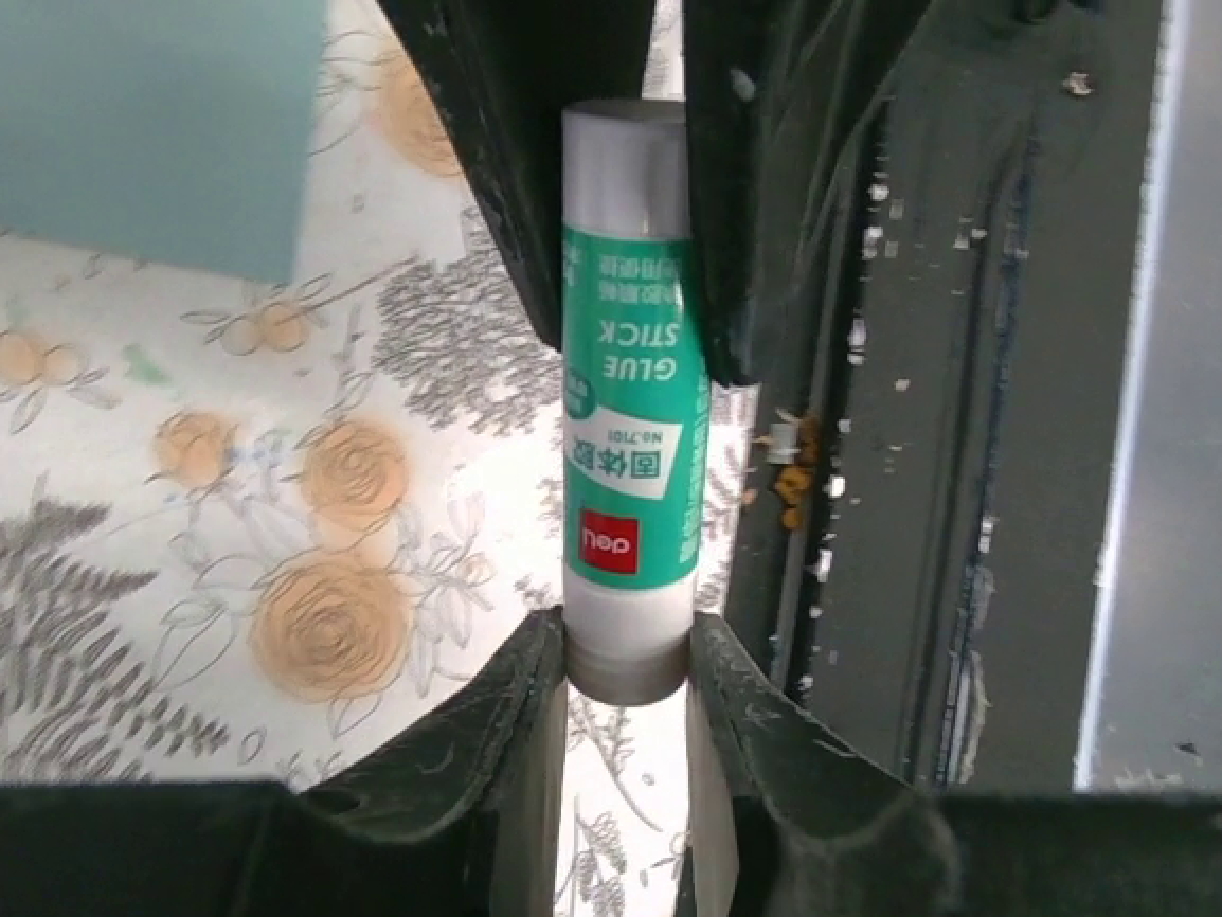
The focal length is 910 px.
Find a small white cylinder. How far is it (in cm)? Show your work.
Pixel: (638, 382)
Edges: (566, 402), (708, 402)
Size in pixels = 708 - 566 = 142 px
Physical size ≈ 1.8 cm
Distance from the camera = focal length × physical size / size in pixels = 910 × 1.8 / 142 = 11.5 cm
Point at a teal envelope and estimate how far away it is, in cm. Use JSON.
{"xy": [77, 121], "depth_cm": 21.9}
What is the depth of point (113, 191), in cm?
22.2
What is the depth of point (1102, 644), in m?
0.338
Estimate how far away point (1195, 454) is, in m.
0.357
